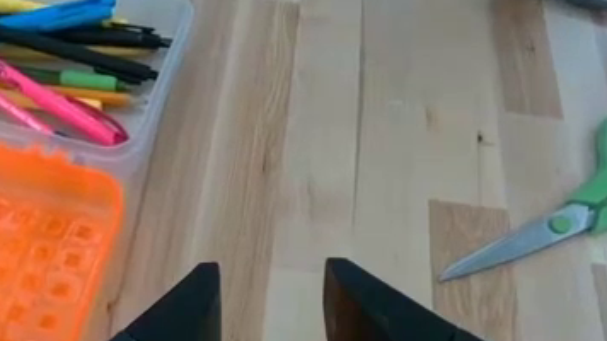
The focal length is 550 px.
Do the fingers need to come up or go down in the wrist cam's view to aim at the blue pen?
up

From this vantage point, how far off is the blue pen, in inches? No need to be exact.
14

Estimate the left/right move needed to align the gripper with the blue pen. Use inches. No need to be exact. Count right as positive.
-4

